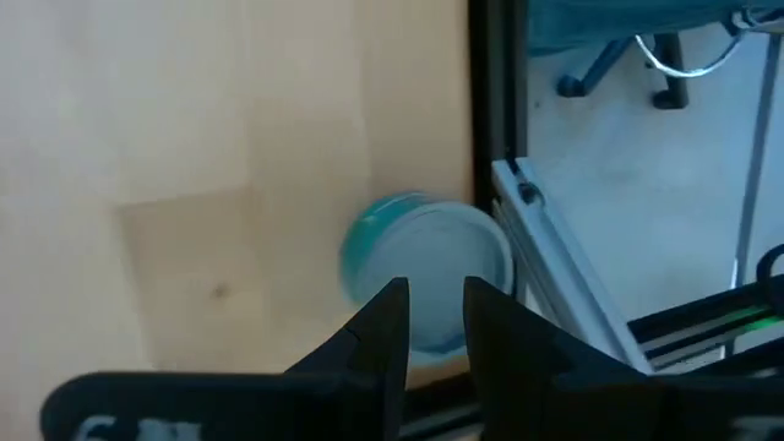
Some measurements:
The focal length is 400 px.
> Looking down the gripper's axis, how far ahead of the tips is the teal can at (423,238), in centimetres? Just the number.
4.3
